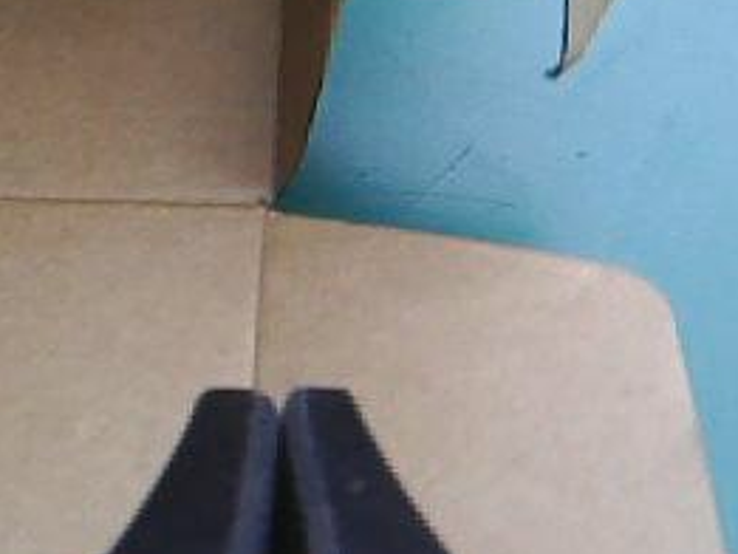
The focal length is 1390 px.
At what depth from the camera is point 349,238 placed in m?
0.390

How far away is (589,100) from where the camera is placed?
469mm

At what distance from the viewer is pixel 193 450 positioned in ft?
0.344

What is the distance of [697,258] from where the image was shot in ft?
1.384

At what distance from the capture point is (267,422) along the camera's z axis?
11.1 centimetres

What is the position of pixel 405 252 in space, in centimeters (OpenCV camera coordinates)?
(1.0, -0.7, 39.2)

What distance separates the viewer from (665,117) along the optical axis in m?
0.468

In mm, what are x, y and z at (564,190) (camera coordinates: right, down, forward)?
(60, -27, 436)

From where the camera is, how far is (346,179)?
0.426 meters

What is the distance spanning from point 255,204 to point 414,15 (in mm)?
131

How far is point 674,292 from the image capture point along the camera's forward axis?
41.1 centimetres

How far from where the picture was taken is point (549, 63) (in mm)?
480

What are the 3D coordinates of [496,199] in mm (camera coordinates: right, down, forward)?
(39, -24, 429)
